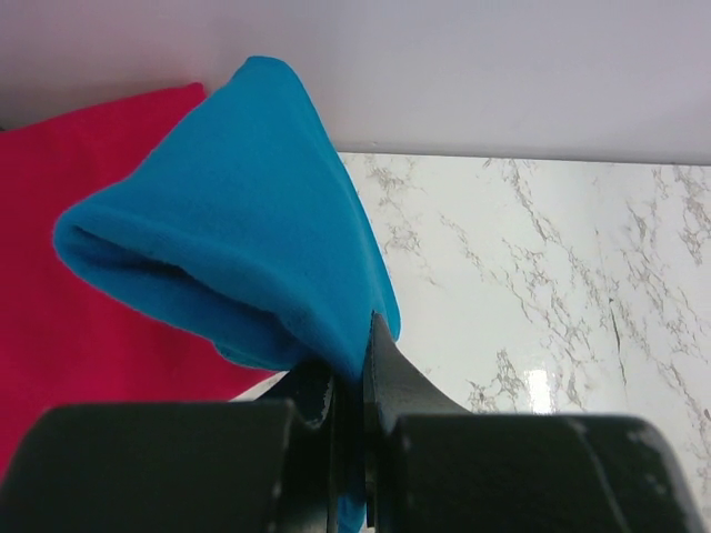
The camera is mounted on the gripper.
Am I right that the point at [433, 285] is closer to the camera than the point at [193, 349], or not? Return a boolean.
false
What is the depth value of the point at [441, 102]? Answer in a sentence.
From where the picture was taken, the point at [441, 102] is about 39.5 cm away.
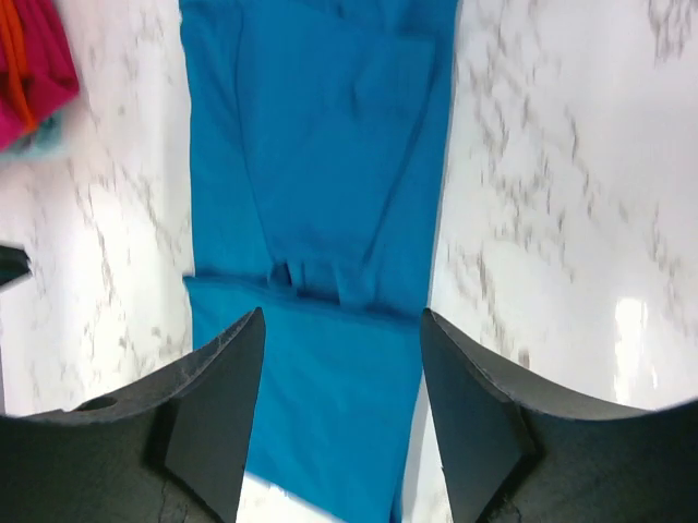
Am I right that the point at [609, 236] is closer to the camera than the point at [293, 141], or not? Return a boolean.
true
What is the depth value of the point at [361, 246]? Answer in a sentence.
From where the picture was taken, the point at [361, 246] is about 30.9 cm away.
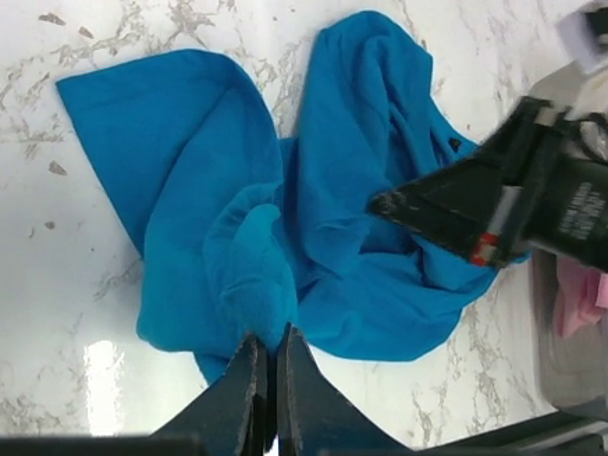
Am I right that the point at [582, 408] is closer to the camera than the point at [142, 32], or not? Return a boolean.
false
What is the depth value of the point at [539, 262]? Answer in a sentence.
From where the picture was taken, the point at [539, 262] is about 62.2 cm away.
